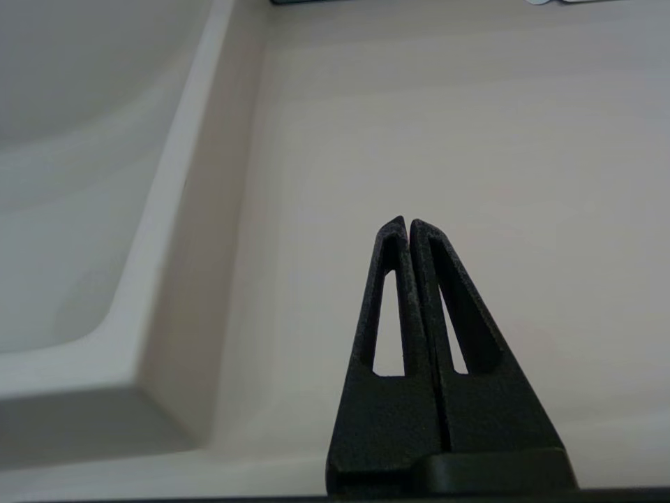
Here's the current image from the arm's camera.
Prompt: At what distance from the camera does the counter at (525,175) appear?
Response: 0.25 m

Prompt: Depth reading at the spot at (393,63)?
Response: 0.35 m

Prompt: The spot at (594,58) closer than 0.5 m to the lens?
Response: yes

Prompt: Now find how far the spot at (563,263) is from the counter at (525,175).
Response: 0.06 m

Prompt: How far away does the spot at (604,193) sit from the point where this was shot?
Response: 0.24 m

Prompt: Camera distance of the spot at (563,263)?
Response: 0.21 m

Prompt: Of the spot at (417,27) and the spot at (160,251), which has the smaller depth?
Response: the spot at (160,251)

